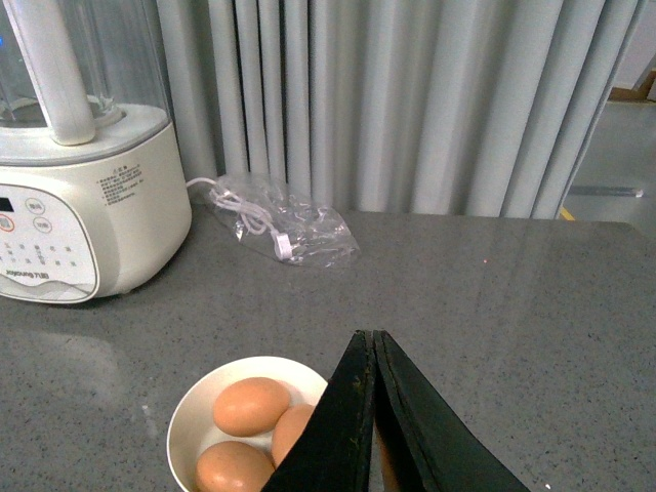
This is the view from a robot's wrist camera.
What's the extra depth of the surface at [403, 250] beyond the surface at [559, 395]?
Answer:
Approximately 20.9 centimetres.
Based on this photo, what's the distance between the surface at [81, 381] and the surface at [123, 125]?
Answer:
It's about 26.0 centimetres.
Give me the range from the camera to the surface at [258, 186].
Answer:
The surface at [258, 186] sits about 60.6 centimetres away.
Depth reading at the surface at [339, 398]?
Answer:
That's 7.4 centimetres.
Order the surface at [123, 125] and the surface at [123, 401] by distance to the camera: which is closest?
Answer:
the surface at [123, 401]
